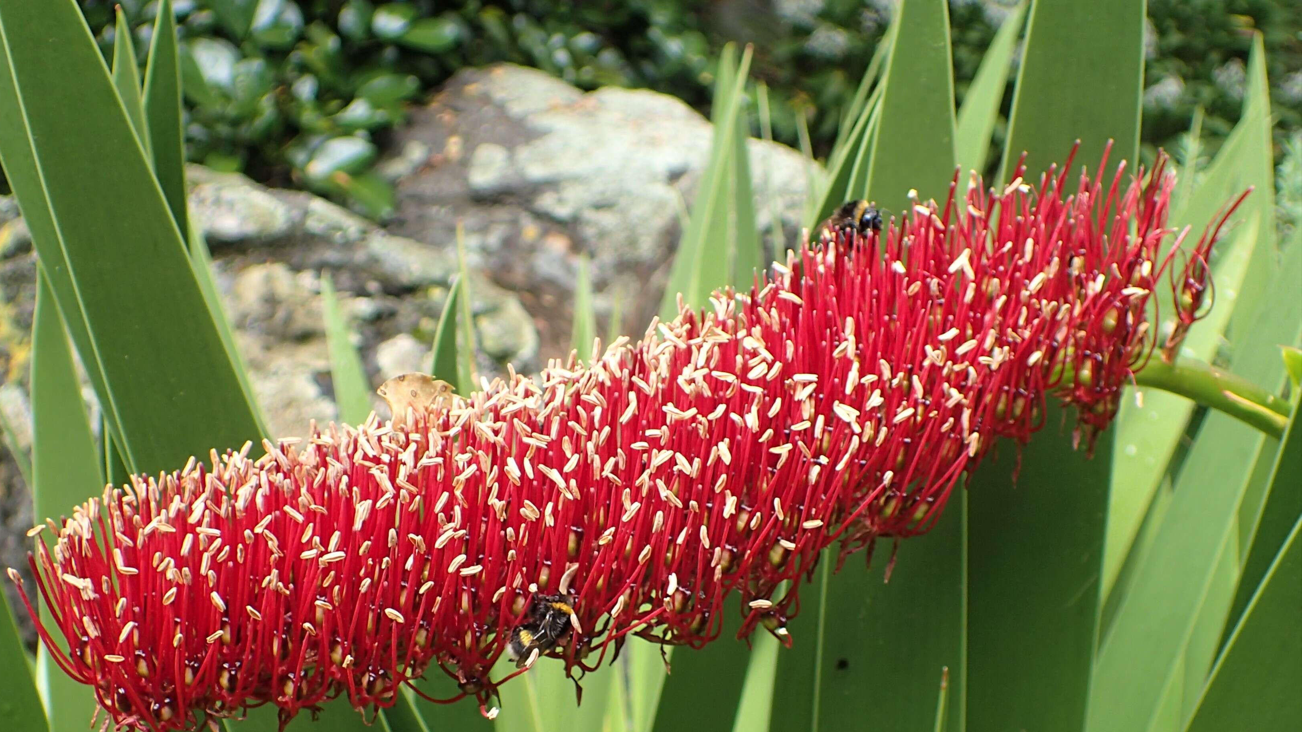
Distance of the flower stem at (1219,391) from the lens? 11.3 in.
What's the range from the camera to the long sword-shaped leaf at (1206,337)? 16.7 in.
Range to the green strap leaf at (344,360)? 17.8 in.
